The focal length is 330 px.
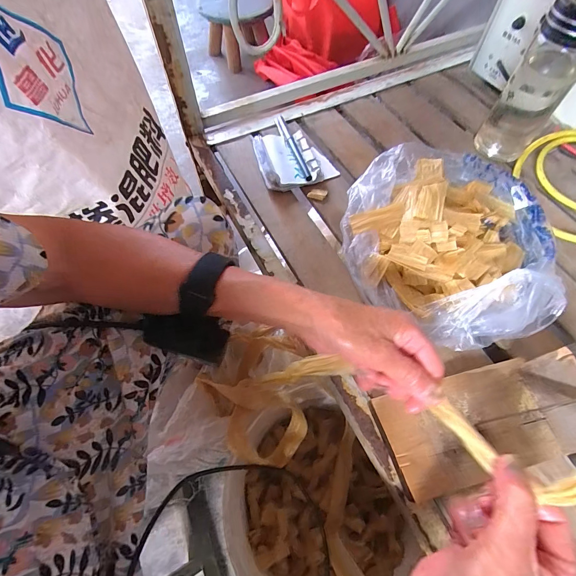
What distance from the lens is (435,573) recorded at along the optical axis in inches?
7.72

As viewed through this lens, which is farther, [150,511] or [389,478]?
[150,511]

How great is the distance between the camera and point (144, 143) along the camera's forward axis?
42.3 centimetres

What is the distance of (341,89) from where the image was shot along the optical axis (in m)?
0.554

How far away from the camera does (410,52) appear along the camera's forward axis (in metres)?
0.584

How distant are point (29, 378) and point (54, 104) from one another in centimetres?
24.5

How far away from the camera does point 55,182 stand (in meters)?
0.327

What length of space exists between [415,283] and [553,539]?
224 millimetres

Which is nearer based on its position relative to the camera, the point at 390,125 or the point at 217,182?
the point at 217,182

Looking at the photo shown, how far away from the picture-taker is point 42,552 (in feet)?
0.743

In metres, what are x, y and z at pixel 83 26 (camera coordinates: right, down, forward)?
(-0.208, -0.266, 0.334)

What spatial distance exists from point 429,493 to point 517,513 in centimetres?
8.7

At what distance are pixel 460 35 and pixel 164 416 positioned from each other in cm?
85.9

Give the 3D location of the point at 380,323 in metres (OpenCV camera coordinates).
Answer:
(0.070, 0.027, 0.248)

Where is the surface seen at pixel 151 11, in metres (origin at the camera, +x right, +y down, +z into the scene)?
(-0.154, -0.312, 0.369)

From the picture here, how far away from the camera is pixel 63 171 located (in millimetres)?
323

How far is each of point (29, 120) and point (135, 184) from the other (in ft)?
0.418

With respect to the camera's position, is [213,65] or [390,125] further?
[213,65]

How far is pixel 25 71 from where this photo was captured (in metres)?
0.274

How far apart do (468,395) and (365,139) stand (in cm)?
37.6

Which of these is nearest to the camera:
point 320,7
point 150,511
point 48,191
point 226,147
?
point 48,191

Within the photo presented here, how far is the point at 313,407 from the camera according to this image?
1.776ft

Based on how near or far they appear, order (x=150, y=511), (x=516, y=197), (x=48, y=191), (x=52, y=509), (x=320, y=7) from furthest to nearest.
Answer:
(x=320, y=7) → (x=150, y=511) → (x=516, y=197) → (x=48, y=191) → (x=52, y=509)
